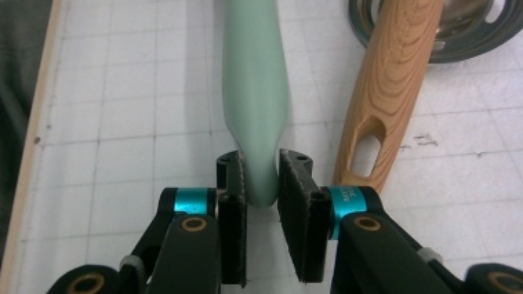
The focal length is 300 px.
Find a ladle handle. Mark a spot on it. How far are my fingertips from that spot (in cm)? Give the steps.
Where the fingertips would meet: at (254, 187), depth ~ 11.2 cm
Ladle handle: at (392, 72), depth ~ 11.0 cm
Ahead = object depth - fingertip depth = 11.0 - 11.2 = -0.2 cm
Right of the fingertips ~ 5.1 cm
Down from the fingertips ~ -4.3 cm
Distance = sqrt(ahead**2 + right**2 + down**2) = sqrt((-0.2)**2 + 5.1**2 + (-4.3)**2) = 6.7 cm
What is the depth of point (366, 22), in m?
0.14
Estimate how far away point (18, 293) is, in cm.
10.4
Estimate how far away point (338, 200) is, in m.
0.07
